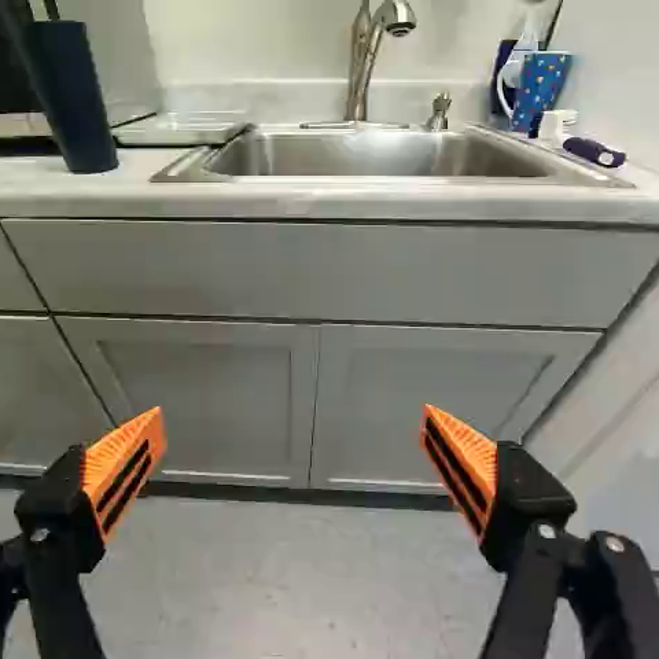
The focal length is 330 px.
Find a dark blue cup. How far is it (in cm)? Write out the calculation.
Pixel: (74, 102)
Edges: (41, 103), (100, 89)
Apparent size = sqrt((100 - 41)^2 + (103 - 89)^2) = 61 px
Physical size: about 7.7 cm
Depth = focal length * physical size / apparent size = 330 * 7.7 / 61 = 41.7 cm
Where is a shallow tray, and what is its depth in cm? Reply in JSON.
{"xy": [181, 133], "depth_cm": 65.2}
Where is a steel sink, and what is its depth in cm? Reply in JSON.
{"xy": [380, 158], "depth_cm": 79.1}
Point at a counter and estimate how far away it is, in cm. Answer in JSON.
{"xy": [291, 203], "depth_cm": 42.7}
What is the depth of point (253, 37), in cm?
78.4
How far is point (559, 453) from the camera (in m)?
0.66
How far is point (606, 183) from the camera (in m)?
0.42
